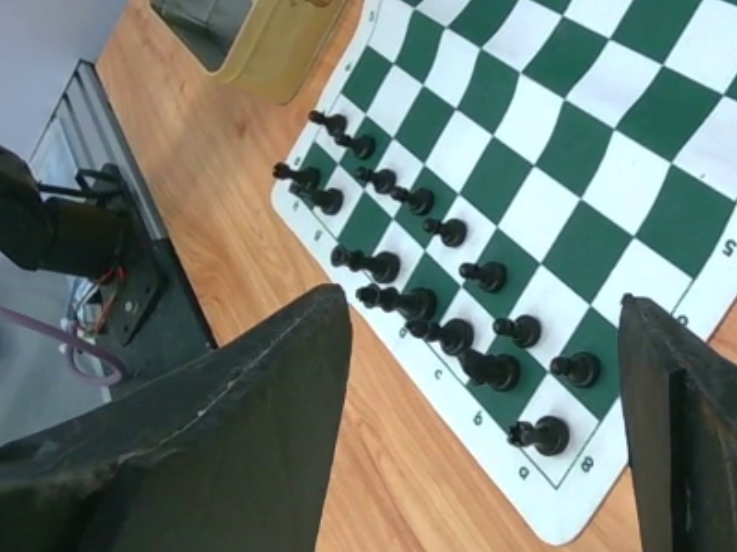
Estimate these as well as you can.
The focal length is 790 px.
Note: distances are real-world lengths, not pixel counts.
[request] distance from point x=367, y=304 to point x=546, y=32? No need to be exact. Say it as you would aloud.
[reply] Eighteen centimetres
[request] distance from point x=257, y=153 to point x=323, y=19? No need to be exact. Say it as you would aloud.
[reply] Eleven centimetres
[request] distance from point x=374, y=367 to point x=205, y=219? No need to be exact. Say it as you would aloud.
[reply] Twenty-four centimetres
[request] Which is closer to the camera if you compare point x=83, y=41 and point x=323, y=19?
[reply] Point x=323, y=19
[request] How far does the camera sit from point x=367, y=304? No need to be exact. Say it as you would aloud.
[reply] Forty-six centimetres
[request] As seen in the photo, which lies farther from the camera: point x=374, y=367 or point x=205, y=219?
[reply] Point x=205, y=219
[request] Figure out the depth difference between point x=257, y=153 and the closer point x=546, y=32
No need to be exact. Say it as you would aloud.
[reply] Twenty centimetres
